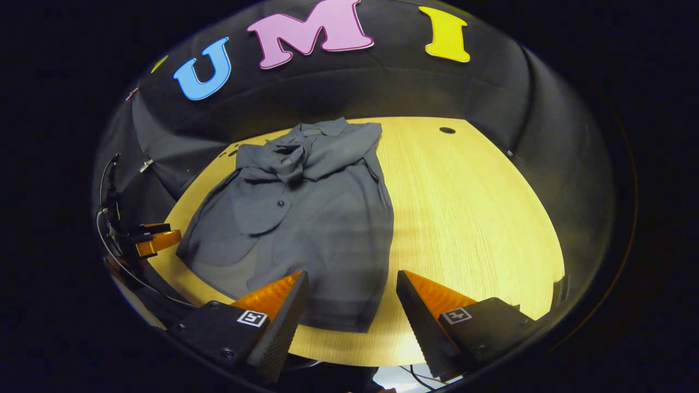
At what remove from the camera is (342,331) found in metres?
0.151

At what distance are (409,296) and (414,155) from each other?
0.367m

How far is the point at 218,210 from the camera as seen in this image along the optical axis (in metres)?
0.333

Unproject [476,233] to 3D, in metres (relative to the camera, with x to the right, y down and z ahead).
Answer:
(0.193, 0.056, 0.213)

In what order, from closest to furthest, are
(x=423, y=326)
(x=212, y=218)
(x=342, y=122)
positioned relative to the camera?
(x=423, y=326)
(x=212, y=218)
(x=342, y=122)

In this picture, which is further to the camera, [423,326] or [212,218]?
[212,218]

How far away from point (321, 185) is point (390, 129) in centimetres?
33.5

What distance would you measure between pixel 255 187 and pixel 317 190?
6.94 inches

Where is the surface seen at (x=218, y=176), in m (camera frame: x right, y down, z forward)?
(-0.462, -0.097, 0.482)

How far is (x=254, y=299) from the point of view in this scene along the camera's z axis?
86 mm

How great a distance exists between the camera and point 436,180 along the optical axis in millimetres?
310

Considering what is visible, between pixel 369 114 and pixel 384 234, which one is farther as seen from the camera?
pixel 369 114

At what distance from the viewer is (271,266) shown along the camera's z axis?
0.719 feet

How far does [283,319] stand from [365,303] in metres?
0.134

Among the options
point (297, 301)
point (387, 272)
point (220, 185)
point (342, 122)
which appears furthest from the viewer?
point (342, 122)

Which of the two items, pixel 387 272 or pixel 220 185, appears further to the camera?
pixel 220 185

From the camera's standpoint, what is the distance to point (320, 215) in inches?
11.32

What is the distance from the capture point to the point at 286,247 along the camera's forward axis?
0.798 feet

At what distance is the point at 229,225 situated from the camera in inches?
11.51

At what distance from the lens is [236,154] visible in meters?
0.429

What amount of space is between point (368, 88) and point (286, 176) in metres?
0.458

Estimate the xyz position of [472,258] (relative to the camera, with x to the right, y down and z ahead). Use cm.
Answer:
(16.9, 9.1, 18.7)

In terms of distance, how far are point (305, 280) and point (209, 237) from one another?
0.960 feet
